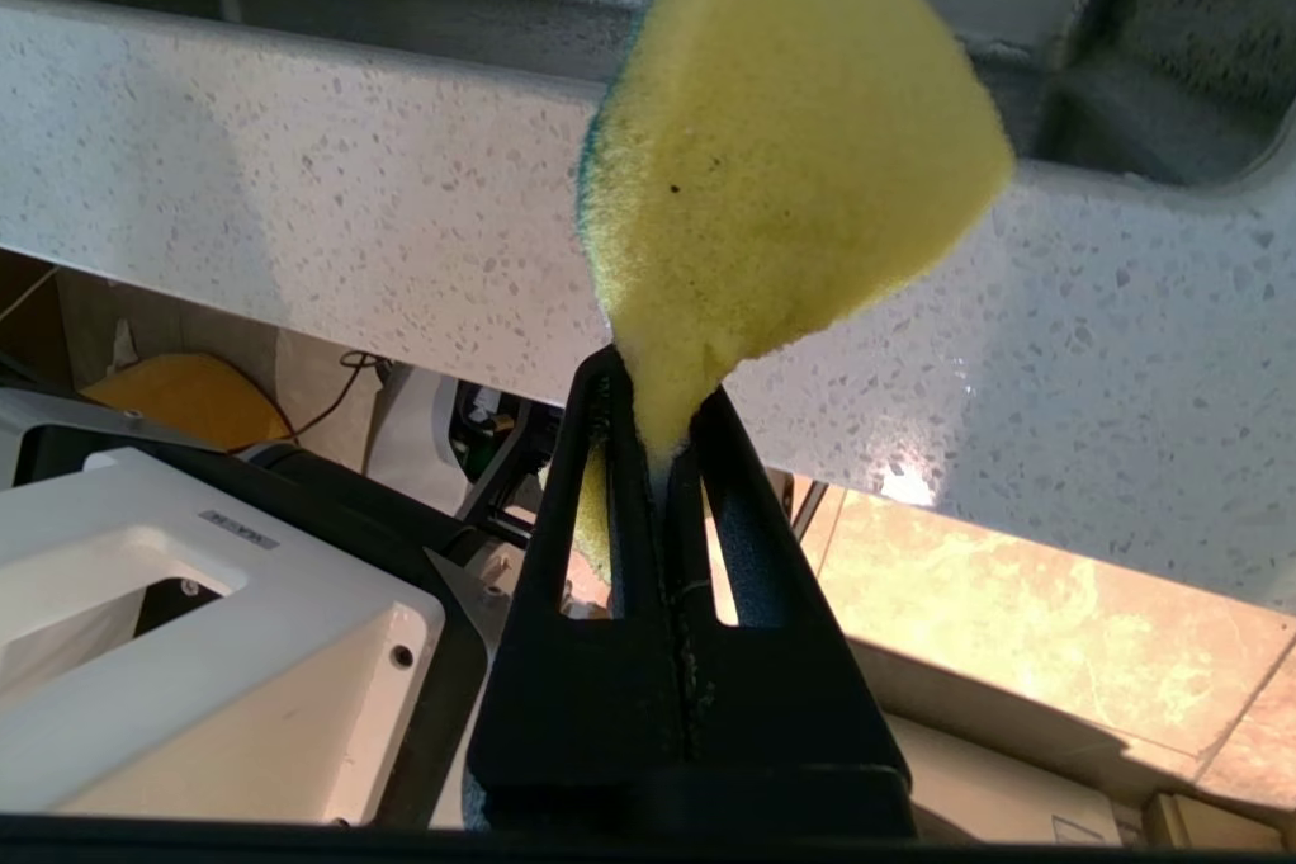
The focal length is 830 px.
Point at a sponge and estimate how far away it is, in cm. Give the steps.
Position in the image: (780, 168)
Edges: (592, 278), (930, 7)
Size in pixels = √((930 - 592)² + (278 - 7)²) = 433 px
True size ≈ 5.4 cm
Depth = focal length × true size / size in pixels = 830 × 5.4 / 433 = 10.4 cm
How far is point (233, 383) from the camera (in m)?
1.532
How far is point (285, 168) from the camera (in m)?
0.293
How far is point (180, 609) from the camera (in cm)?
39.6
